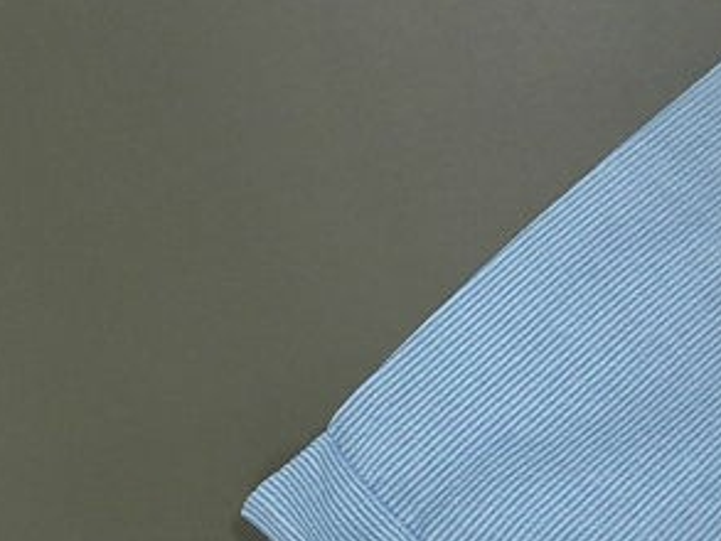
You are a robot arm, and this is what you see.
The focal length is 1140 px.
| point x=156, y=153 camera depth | 0.410m |
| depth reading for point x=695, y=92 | 0.461m |
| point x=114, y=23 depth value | 0.423m |
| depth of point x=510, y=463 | 0.396m |
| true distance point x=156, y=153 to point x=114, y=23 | 0.053m |
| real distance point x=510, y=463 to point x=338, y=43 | 0.167m |
